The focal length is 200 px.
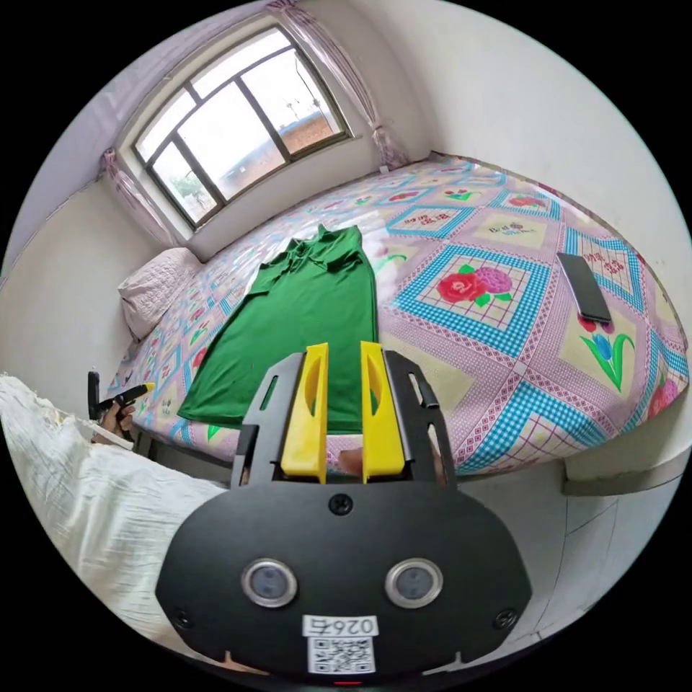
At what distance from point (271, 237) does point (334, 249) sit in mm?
1091

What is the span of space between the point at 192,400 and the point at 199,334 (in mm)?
522

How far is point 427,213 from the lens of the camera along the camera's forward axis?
73.4 centimetres

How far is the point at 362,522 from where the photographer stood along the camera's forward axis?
1.64 inches

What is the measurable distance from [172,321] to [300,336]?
1.987m

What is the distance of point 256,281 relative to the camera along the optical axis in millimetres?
971

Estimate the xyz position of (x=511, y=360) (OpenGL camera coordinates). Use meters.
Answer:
(0.311, -0.017, -0.308)

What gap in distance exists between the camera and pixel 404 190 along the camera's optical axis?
41.56 inches

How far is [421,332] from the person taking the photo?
1.394 ft

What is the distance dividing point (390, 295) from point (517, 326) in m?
0.324

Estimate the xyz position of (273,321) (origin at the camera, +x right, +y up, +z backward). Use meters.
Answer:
(-0.256, 0.107, -0.683)

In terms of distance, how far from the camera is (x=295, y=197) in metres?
2.117

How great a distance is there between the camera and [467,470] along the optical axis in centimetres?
28.2

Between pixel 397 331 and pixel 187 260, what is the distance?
12.050ft

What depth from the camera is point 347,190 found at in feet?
5.396

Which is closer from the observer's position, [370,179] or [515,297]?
[515,297]

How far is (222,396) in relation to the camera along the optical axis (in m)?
0.582

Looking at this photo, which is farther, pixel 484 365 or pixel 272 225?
pixel 272 225

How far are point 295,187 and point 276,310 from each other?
231.8 cm

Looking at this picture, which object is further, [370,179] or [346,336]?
[370,179]

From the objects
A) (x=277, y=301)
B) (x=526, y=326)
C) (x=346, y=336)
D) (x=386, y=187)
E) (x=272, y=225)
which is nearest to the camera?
(x=526, y=326)

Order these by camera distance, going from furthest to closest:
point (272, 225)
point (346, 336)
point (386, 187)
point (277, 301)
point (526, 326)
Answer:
1. point (272, 225)
2. point (386, 187)
3. point (277, 301)
4. point (346, 336)
5. point (526, 326)

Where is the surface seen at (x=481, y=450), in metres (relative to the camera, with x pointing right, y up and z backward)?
(0.221, -0.161, -0.266)
